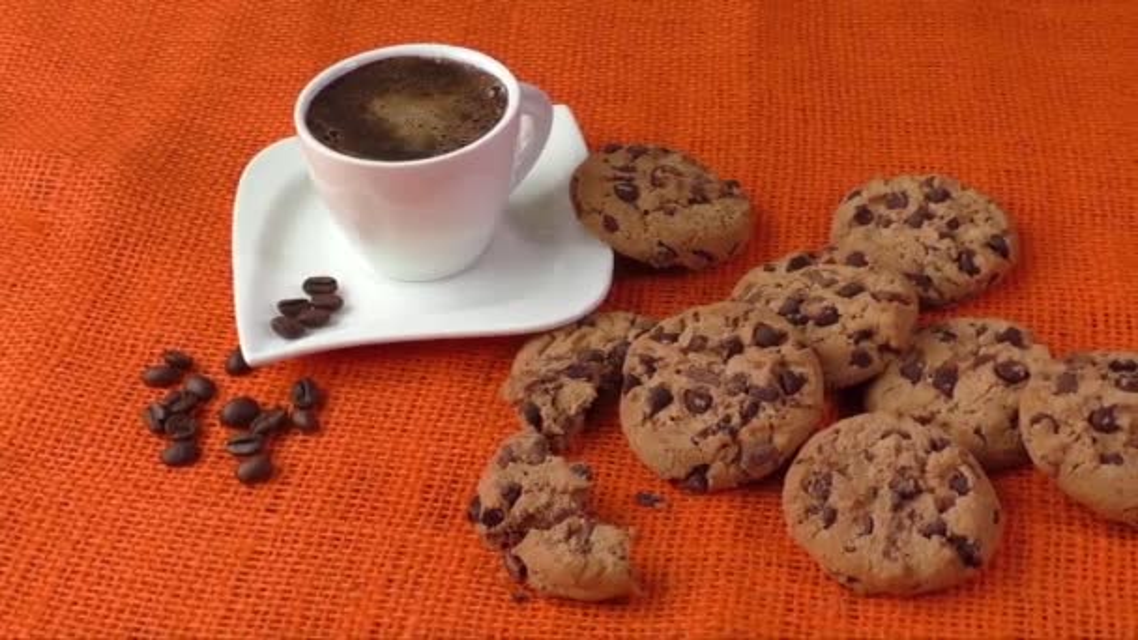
Q1. Looking at the chocolate chip cookie at (891, 506), how wide is it? Use millimetres.
A1. 62 mm

Q2. Any idea how wide the white coffee cup at (429, 188) is? Use millimetres.
A2. 72 mm

Q3. Give the true size of the black coffee in cup at (407, 109) along its longest axis. Use millimetres.
A3. 62 mm

